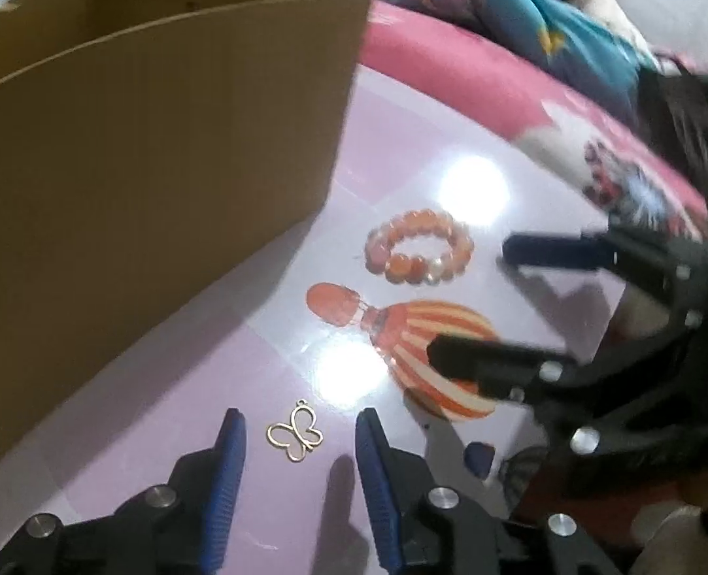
Prompt: Check whether the distance from the camera to the spot at pixel x=8, y=315 is below 3 centimetres.
[A] Yes
[B] No
Response: [B]

Prompt: Compared with the spot at pixel x=401, y=256, is the spot at pixel x=231, y=453 closer to the camera?
[A] No
[B] Yes
Response: [B]

Prompt: What's the camera's distance to the butterfly charm at x=296, y=441?
[A] 5.8 centimetres
[B] 12.8 centimetres
Response: [B]

Prompt: The spot at pixel x=599, y=289 further away than the spot at pixel x=395, y=512?
[A] No
[B] Yes
Response: [B]

Prompt: Judging from the image, how far is the spot at pixel x=395, y=512 from the spot at pixel x=401, y=256?
[A] 13.5 centimetres
[B] 6.1 centimetres
[C] 9.1 centimetres
Response: [A]

